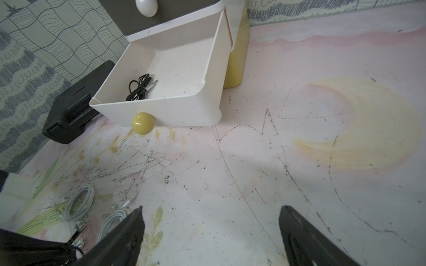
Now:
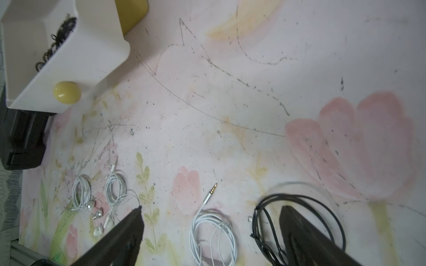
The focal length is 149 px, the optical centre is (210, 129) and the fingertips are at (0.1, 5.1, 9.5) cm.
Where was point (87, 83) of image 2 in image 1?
[163, 123]
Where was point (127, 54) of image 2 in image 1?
[215, 122]
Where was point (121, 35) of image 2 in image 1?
[218, 103]
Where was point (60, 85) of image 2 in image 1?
[143, 115]
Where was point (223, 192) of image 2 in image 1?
out of view
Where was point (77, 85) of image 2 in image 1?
[154, 120]
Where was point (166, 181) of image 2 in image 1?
out of view
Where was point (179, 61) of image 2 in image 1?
[251, 146]
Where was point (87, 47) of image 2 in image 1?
[190, 106]
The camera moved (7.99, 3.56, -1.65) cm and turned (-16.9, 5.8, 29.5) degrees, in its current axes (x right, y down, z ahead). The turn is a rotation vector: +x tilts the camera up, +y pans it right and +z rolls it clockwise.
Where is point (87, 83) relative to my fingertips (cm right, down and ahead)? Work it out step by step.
Match in image 1: (163, 123)
Lens distortion: small
Corrected for the turn = (163, 123) rotated by (16.9, -5.8, -29.5) degrees = (136, 109)
Shift in x = 136 - 87 = 49 px
Pixels from centre = 136 - 210 = -74 px
Depth = (focal length * move right - pixels from centre * move ahead) / shift = (149 * 7.99 - (-74) * (-1.65)) / 49 = (1190.51 - 122.1) / 49 = 1068.41 / 49 = 21.8 cm
Right of the camera ~ -18.0 cm
Down from the camera ~ -6.3 cm
Offset = (right, down, depth) - fingertips = (-18.0, -6.3, 21.8) - (0.1, 5.1, 9.5) = (-18.1, -11.4, 12.3) cm
Would closing now pinch that exact spot? no
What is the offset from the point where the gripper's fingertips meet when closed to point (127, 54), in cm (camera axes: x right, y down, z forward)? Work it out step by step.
Match in image 1: (215, 122)
Lens distortion: small
Corrected for the turn = (215, 122) rotated by (16.9, -5.8, -29.5) degrees = (184, 80)
Shift in x = 184 - 127 = 57 px
Pixels from centre = 184 - 210 = -26 px
Depth = (focal length * move right - pixels from centre * move ahead) / shift = (149 * 7.99 - (-26) * (-1.65)) / 57 = (1190.51 - 42.9) / 57 = 1147.61 / 57 = 20.1 cm
Right of the camera ~ -11.2 cm
Down from the camera ~ -9.6 cm
Offset = (right, down, depth) - fingertips = (-11.2, -9.6, 20.1) - (0.1, 5.1, 9.5) = (-11.3, -14.7, 10.6) cm
Would closing now pinch that exact spot? no
